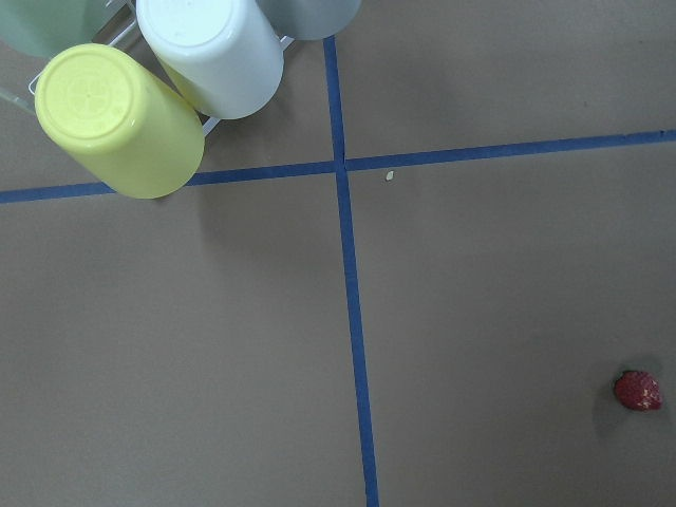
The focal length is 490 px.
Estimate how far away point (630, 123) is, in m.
0.402
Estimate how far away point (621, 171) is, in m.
0.400
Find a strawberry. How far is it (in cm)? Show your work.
Position in the image: (637, 390)
Opposite edges: (637, 371), (637, 410)
Size in pixels = 410 - 371 = 39 px
Physical size ≈ 2.9 cm
Distance = focal length × physical size / size in pixels = 490 × 2.9 / 39 = 36.4 cm
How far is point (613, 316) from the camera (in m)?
0.393
